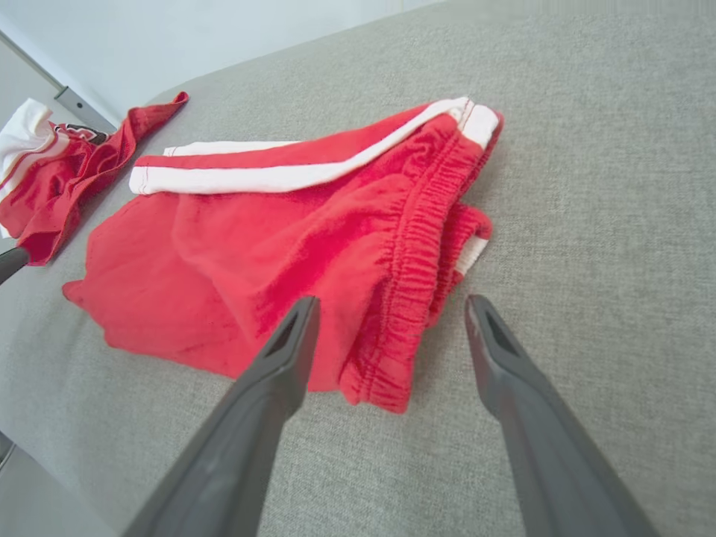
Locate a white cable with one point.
Not in the image.

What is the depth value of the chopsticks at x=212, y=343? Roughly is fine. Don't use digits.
No chopsticks in this image.

